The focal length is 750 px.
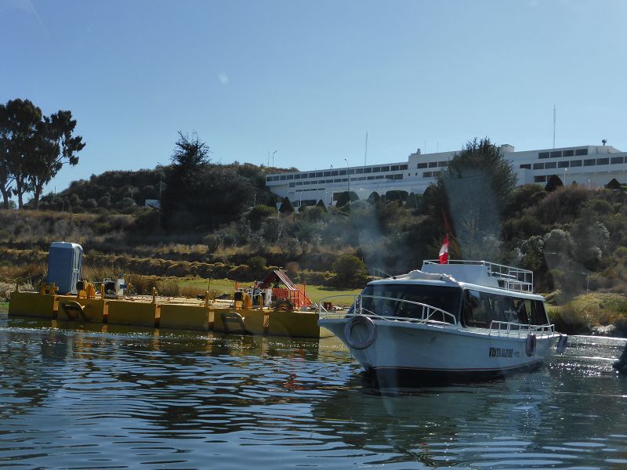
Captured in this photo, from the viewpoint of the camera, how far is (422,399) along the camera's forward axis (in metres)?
15.9

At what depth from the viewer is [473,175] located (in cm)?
6094

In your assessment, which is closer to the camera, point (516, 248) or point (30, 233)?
point (516, 248)

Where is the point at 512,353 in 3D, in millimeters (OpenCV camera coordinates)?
(5468, 3268, 20734)

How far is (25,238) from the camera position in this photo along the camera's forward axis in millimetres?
71188

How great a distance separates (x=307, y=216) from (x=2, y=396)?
205 feet

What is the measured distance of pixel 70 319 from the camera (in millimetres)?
30781

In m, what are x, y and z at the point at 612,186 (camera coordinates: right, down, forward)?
(28.18, -4.62, 71.00)

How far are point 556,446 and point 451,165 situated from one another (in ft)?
172

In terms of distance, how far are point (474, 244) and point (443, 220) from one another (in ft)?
21.0

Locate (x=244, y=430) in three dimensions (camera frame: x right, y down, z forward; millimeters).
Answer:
(-1065, 3035, 11695)

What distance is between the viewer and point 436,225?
2325 inches

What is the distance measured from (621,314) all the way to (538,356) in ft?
53.0

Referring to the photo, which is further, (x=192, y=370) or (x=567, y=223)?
(x=567, y=223)

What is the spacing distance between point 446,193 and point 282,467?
5269cm

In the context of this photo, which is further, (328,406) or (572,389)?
(572,389)

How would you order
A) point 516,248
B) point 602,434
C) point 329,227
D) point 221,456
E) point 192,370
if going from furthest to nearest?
point 329,227 → point 516,248 → point 192,370 → point 602,434 → point 221,456

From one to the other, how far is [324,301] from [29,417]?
2354cm

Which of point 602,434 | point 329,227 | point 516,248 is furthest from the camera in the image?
point 329,227

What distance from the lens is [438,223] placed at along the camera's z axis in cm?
5925

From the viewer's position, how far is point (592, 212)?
57.4m

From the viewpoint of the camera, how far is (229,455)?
10.0 meters

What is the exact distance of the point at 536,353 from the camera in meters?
22.5
